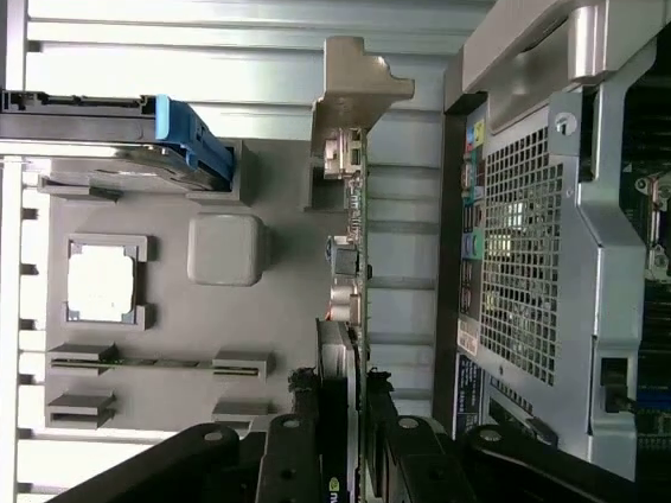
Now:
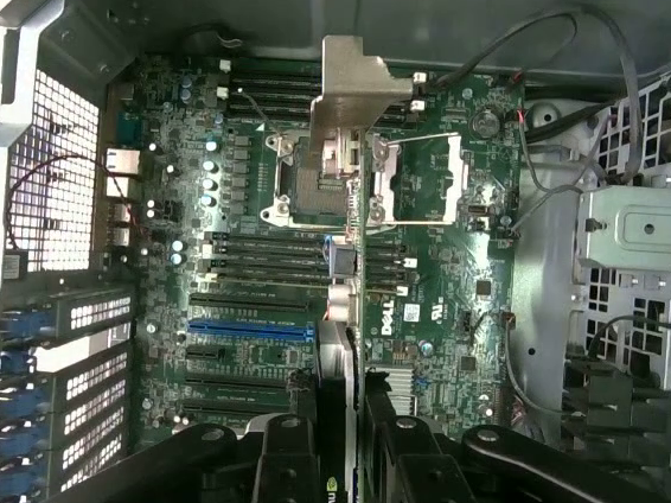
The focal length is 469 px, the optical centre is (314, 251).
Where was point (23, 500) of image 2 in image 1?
out of view
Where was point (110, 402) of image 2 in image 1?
hidden
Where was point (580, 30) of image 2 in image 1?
out of view
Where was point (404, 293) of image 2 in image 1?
out of view
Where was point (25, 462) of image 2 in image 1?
out of view
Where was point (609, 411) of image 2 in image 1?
out of view
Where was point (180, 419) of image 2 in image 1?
hidden
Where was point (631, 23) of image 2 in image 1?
out of view
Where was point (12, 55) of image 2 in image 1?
[592, 118]
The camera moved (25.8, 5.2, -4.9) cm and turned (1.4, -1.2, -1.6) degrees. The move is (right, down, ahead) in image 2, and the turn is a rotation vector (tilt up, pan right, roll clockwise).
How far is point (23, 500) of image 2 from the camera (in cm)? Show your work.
Same point in image 1: out of view, so can't triangulate
Estimated depth ≈ 24.7 cm
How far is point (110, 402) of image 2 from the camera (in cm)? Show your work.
Same point in image 1: hidden, so can't triangulate
Estimated depth ≈ 32.2 cm
